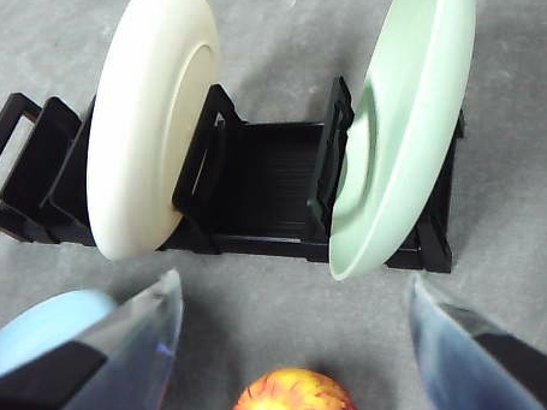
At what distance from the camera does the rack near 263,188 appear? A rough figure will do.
Around 0.44 metres.
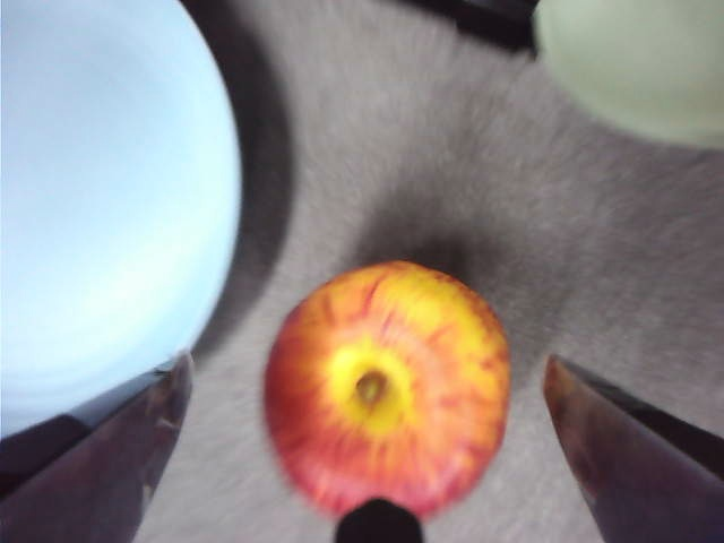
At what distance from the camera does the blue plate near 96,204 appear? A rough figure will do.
Around 0.20 metres.
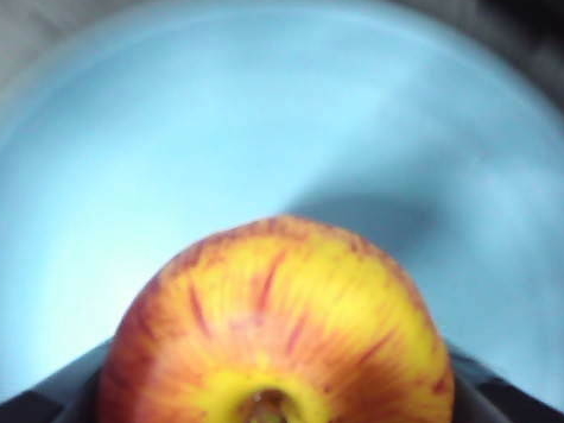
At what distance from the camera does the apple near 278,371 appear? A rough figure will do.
Around 0.09 metres.
